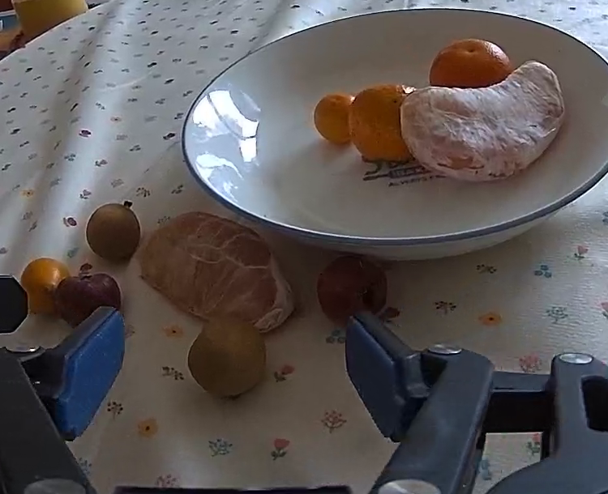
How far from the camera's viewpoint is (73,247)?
0.924 feet

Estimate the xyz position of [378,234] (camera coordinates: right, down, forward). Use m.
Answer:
(0.031, -0.005, 0.248)

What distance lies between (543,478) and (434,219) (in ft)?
0.634

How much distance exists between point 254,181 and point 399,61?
12.2cm

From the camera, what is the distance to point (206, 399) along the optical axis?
20.4 cm

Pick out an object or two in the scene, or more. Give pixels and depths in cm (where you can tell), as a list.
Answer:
- yellow tape roll (50, 3): 56.3 cm
- white bowl (257, 127): 30.9 cm
- peeled pomelo wedge (216, 269): 23.0 cm
- yellow fruit (44, 285): 23.7 cm
- dark red fruit (87, 297)

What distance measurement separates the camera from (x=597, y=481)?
0.060 metres

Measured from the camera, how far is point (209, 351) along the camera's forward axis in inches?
7.75

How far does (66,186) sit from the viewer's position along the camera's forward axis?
317 millimetres

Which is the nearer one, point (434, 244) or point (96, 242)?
point (434, 244)

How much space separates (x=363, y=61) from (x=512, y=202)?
0.140 m

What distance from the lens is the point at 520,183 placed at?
9.94 inches

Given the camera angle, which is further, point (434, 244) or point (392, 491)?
point (434, 244)

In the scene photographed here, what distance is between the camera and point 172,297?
24.1 cm

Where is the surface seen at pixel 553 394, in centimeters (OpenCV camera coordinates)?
(3.7, 2.3, 8.3)

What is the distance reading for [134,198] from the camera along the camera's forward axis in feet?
0.995

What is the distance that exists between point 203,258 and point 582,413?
0.590 ft

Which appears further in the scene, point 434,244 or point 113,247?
point 113,247
